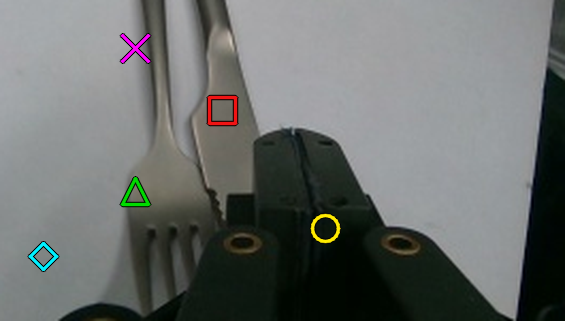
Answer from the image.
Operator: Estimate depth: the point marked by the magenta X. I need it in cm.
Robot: 16 cm
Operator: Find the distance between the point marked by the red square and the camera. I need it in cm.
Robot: 15 cm
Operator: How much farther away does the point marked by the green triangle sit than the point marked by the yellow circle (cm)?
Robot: 5 cm
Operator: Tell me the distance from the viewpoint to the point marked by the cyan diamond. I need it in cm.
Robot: 12 cm
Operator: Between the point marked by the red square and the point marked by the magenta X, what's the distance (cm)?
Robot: 4 cm
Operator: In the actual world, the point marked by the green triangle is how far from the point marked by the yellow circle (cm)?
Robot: 7 cm
